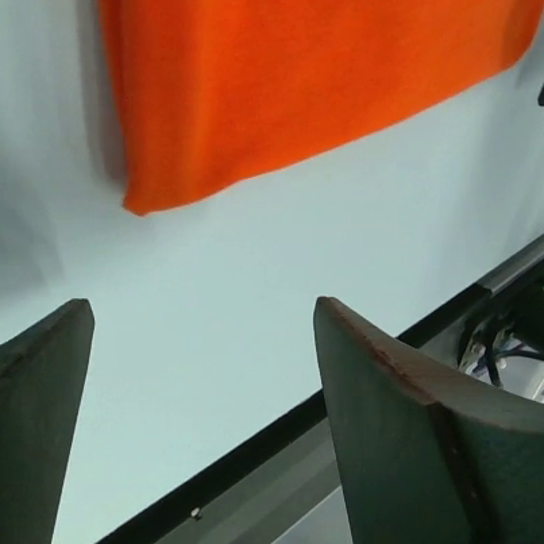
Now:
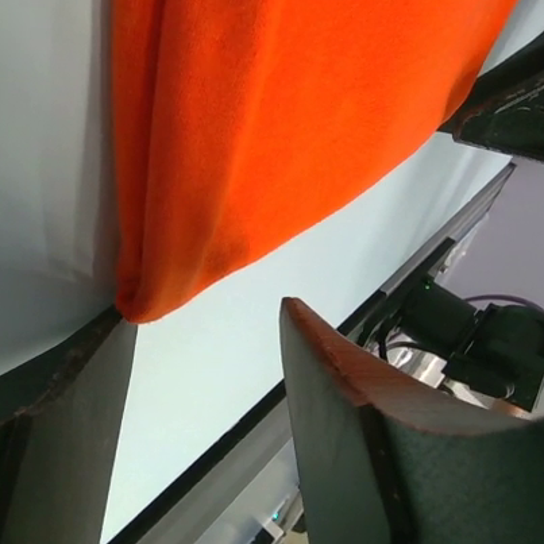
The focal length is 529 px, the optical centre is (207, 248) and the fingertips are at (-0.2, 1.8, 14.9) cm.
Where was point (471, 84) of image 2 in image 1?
[538, 29]
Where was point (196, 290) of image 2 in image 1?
[197, 195]
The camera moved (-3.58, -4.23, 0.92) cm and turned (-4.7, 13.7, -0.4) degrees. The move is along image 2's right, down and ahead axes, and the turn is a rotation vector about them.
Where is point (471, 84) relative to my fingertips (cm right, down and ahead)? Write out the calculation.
Same point in image 1: (538, 29)
Lens distortion: small
Without the rotation = (538, 29) rotated by (4.7, -13.7, 0.4) degrees = (392, 6)
Disparity in x = 392 - 471 = -79 px
Pixels from centre = 392 - 207 = 185 px
Depth = (focal length * move right - pixels from centre * move ahead) / disparity = (529 * (-3.58) - 185 * 0.92) / (-79) = (-1893.82 - 170.2) / (-79) = -2064.02 / (-79) = 26.1 cm
Right of the camera ≈ 13.2 cm
Down from the camera ≈ -8.2 cm
From the fingertips = (right, down, depth) - fingertips = (13.2, -8.2, 26.1) - (-0.2, 1.8, 14.9) = (13.4, -10.0, 11.2) cm
Between the fingers? no
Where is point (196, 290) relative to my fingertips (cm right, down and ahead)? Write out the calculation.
Same point in image 1: (197, 195)
Lens distortion: small
Without the rotation = (197, 195) rotated by (4.7, -13.7, 0.4) degrees = (67, 147)
Disparity in y = 147 - 290 = -143 px
Pixels from centre = 147 - 248 = -101 px
Depth = (focal length * move down - pixels from centre * move ahead) / disparity = (529 * (-4.23) - (-101) * 0.92) / (-143) = (-2237.67 - (-92.92)) / (-143) = -2144.75 / (-143) = 15.0 cm
Right of the camera = (x - centre x) * depth / focal length = (196 - 207) * 15.0 / 529 = -0.3 cm
Down from the camera = (y - centre y) * depth / focal length = (290 - 248) * 15.0 / 529 = 1.2 cm
From the fingertips = (right, down, depth) - fingertips = (-0.3, 1.2, 15.0) - (-0.2, 1.8, 14.9) = (-0.1, -0.6, 0.1) cm
Between the fingers? yes
